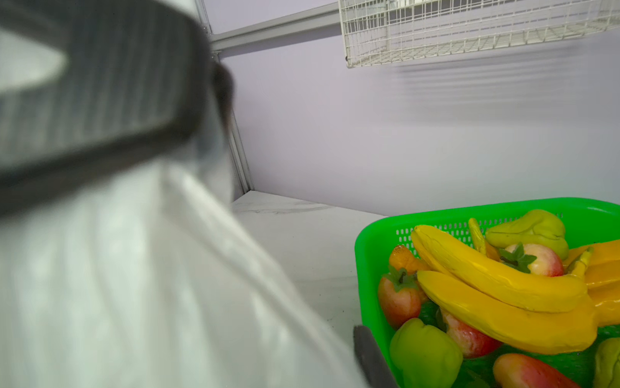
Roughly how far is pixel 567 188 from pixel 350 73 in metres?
0.412

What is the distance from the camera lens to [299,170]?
0.702m

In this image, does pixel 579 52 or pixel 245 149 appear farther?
pixel 245 149

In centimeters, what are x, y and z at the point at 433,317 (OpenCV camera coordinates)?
(15.6, 14.5, 31.6)

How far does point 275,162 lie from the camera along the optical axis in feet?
2.432

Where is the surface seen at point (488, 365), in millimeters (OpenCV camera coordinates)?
(195, 175, 271)

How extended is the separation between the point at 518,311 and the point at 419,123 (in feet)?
1.059

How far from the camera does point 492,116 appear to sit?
40.4cm

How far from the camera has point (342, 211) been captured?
632 mm

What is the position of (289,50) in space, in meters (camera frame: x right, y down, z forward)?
(-0.043, -0.294, 0.564)

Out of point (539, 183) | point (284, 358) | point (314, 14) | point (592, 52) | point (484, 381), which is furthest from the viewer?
point (314, 14)

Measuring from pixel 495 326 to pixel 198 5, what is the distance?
820mm

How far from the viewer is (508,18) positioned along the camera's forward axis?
33.5cm

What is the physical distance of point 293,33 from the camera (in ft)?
1.766

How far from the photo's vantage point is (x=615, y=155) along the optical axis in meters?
0.340

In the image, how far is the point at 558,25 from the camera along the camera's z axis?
0.998 feet

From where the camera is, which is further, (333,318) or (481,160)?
(481,160)

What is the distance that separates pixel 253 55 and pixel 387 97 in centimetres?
34.6

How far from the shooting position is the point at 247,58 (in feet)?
2.099

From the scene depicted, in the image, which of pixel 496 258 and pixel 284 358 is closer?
pixel 284 358

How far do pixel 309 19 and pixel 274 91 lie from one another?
18.7 cm

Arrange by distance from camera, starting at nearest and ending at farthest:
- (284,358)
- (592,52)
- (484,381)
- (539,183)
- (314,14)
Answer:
(284,358), (484,381), (592,52), (539,183), (314,14)

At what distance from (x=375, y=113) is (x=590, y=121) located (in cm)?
32.1
